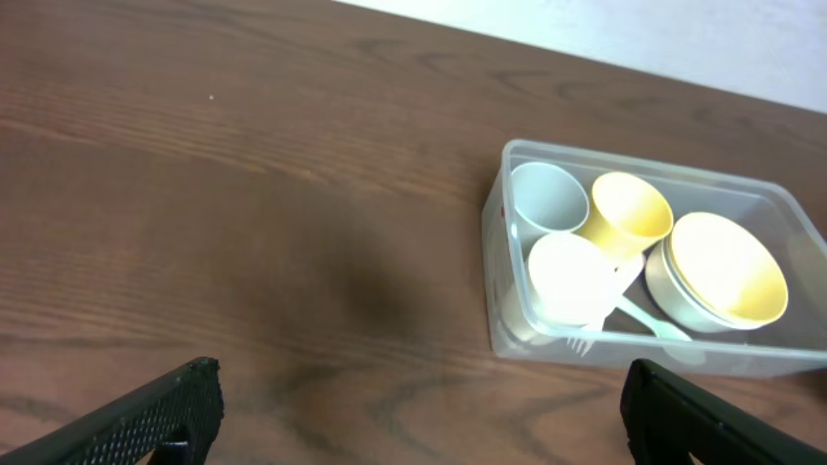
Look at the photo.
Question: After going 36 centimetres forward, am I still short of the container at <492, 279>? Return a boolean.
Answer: False

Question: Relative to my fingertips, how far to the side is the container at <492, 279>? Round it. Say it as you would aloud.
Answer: Right six centimetres

